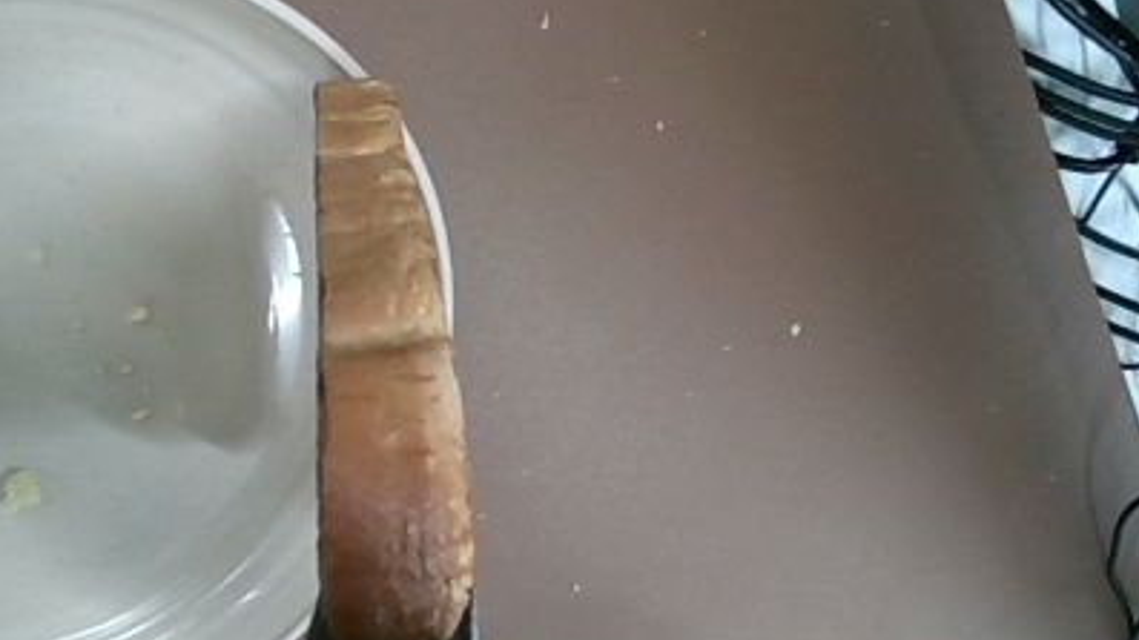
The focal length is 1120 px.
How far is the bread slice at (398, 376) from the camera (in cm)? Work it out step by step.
True size: about 1.6 cm
Edge pixels: (321, 377), (455, 376)
Apparent size = sqrt((455 - 321)^2 + (377 - 376)^2) = 134 px
Distance = focal length * true size / apparent size = 1120 * 1.6 / 134 = 13.4 cm
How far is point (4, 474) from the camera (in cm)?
25.5
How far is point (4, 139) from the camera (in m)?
0.233
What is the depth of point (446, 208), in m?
0.311
